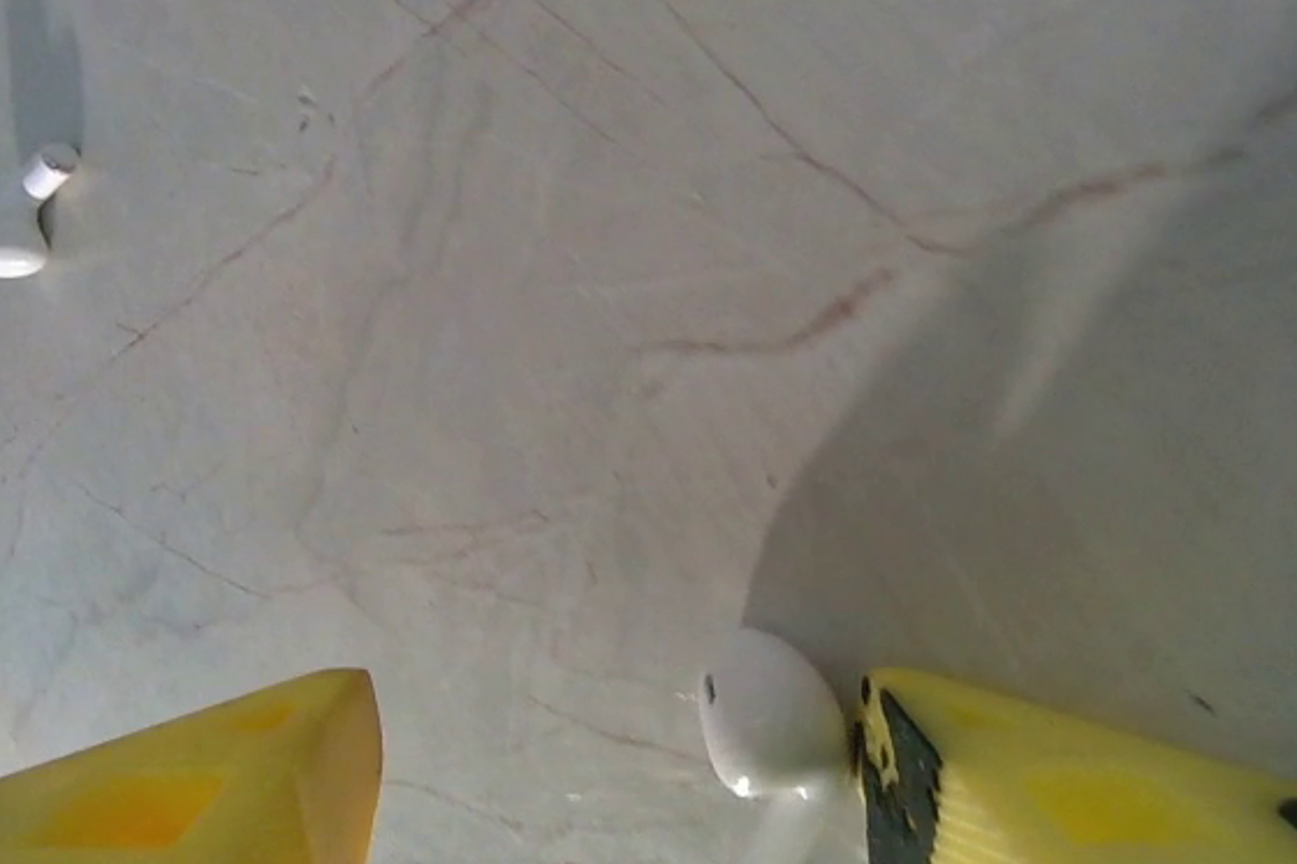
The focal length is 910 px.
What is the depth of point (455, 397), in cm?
11.9
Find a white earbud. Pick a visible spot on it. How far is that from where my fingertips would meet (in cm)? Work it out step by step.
Where the fingertips would meet: at (615, 717), depth ≈ 9.3 cm
White earbud: at (774, 719), depth ≈ 9.5 cm
Ahead = object depth - fingertip depth = 9.5 - 9.3 = 0.2 cm
Right of the fingertips ≈ 1.7 cm
Down from the fingertips ≈ 0.1 cm
Distance = √(ahead² + right² + down²) = √(0.2² + 1.7² + 0.1²) = 1.7 cm
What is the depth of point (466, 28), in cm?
10.6
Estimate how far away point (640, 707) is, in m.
0.112
